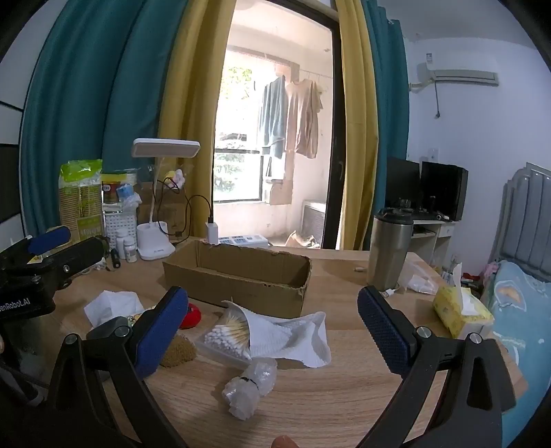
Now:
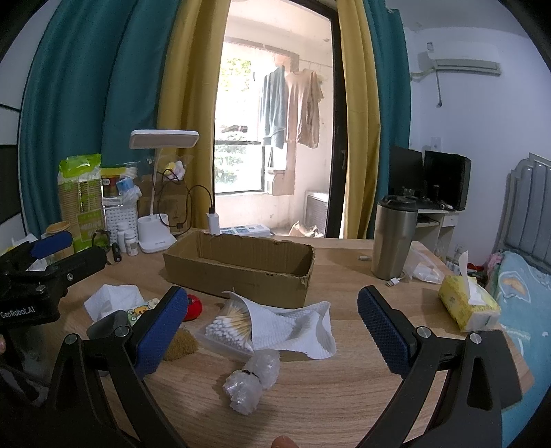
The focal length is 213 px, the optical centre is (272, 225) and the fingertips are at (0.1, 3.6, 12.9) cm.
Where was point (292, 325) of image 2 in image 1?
[288, 334]
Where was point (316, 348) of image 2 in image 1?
[312, 357]
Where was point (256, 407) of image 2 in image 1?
[253, 413]
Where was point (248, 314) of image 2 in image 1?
[246, 323]
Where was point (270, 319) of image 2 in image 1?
[267, 328]
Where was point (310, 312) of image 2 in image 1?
[306, 322]
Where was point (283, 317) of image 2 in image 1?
[280, 327]
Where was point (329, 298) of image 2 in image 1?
[325, 309]
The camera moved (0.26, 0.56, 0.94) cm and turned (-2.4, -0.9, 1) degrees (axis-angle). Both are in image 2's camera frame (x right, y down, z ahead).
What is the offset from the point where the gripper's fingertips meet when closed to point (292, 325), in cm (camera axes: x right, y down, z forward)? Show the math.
Same point in image 1: (288, 334)
Lens distortion: small
With the camera's turn undone = (288, 334) rotated by (2.4, 0.9, -1) degrees = (293, 323)
Disparity in y = 323 - 325 = -2 px, too small to triangulate
Depth by eye ≈ 27.8 cm
Right of the camera ≈ 2.9 cm
Down from the camera ≈ 14.2 cm
From the fingertips = (right, down, depth) - fingertips = (2.9, 14.2, 27.8) - (0.1, 3.6, 12.9) = (2.8, 10.6, 14.9) cm
Would closing now pinch that exact spot? no
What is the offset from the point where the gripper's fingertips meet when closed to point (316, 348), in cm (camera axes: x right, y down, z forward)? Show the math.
Same point in image 1: (312, 357)
Lens distortion: too large to triangulate
Depth by eye ≈ 23.1 cm
Right of the camera ≈ 5.6 cm
Down from the camera ≈ 15.5 cm
From the fingertips = (right, down, depth) - fingertips = (5.6, 15.5, 23.1) - (0.1, 3.6, 12.9) = (5.5, 11.9, 10.2) cm
Would closing now pinch that exact spot? no
